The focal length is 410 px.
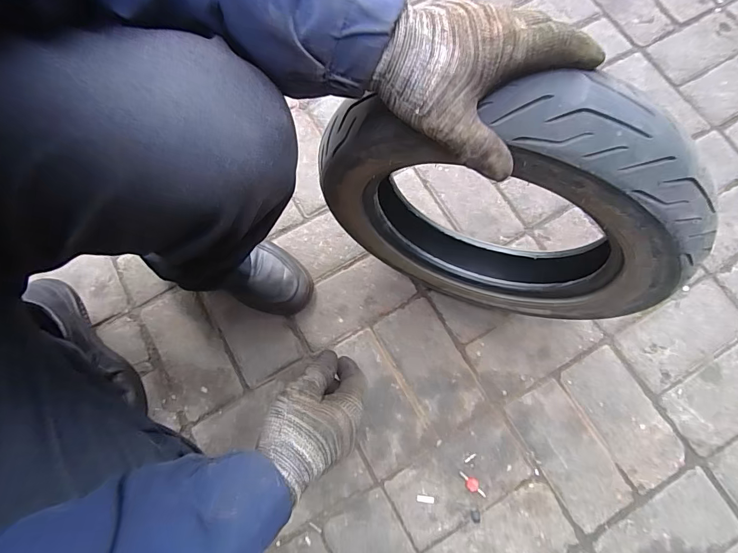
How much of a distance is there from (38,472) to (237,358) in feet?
1.059

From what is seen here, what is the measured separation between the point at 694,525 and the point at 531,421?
0.799 ft

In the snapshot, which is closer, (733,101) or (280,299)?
(280,299)

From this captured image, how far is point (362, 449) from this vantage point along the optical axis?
583 mm

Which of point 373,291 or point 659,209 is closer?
point 659,209

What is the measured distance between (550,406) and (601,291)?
9.62 inches

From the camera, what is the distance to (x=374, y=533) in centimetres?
55.4

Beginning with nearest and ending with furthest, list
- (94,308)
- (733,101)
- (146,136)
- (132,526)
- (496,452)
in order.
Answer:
(146,136) < (132,526) < (496,452) < (94,308) < (733,101)

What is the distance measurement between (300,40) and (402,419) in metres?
0.500

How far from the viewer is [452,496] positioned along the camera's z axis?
560mm

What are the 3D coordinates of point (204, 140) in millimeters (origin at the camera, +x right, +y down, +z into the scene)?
(-88, -73, 219)

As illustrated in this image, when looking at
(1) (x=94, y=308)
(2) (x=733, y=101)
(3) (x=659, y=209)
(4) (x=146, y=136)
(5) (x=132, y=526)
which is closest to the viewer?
(4) (x=146, y=136)

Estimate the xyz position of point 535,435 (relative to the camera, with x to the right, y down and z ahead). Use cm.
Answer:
(23.9, 22.8, 58.3)

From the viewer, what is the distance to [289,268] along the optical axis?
61.9 centimetres

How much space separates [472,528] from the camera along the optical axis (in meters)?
0.553

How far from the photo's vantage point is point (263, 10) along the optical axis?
0.231 m

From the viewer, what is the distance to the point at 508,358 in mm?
609

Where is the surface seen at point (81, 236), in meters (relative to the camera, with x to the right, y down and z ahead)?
(-0.200, -0.028, 0.289)

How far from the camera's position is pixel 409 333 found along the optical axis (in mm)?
622

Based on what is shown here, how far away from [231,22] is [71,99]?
0.314 feet

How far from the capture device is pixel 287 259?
0.625 meters

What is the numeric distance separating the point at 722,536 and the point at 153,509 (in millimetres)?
702

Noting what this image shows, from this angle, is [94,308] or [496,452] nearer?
[496,452]
